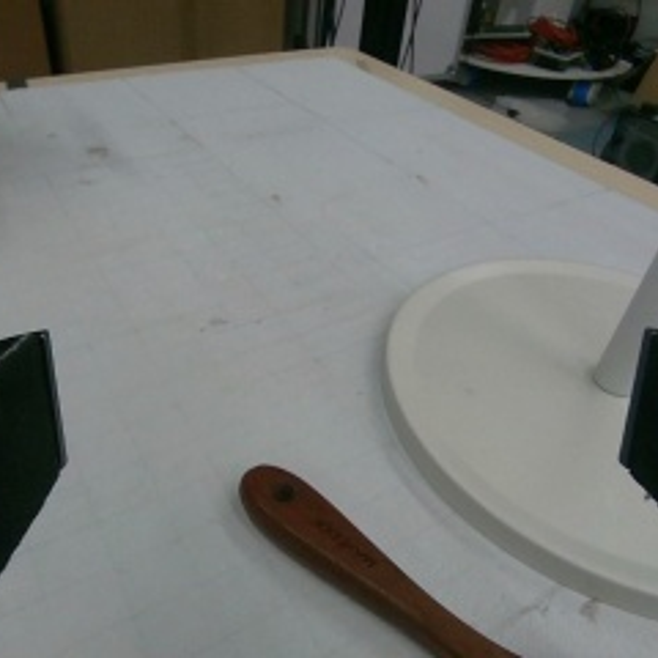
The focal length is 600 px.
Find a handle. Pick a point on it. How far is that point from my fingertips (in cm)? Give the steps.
Where the fingertips would meet: at (323, 363), depth ≈ 11.2 cm
Handle: at (291, 511), depth ≈ 20.6 cm
Ahead = object depth - fingertip depth = 20.6 - 11.2 = 9.4 cm
Right of the fingertips ≈ -0.3 cm
Down from the fingertips ≈ 5.7 cm
Straight-line distance = √(ahead² + right² + down²) = √(9.4² + (-0.3)² + 5.7²) = 11.0 cm
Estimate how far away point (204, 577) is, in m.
0.20
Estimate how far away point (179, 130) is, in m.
0.51
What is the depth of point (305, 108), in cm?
57.1
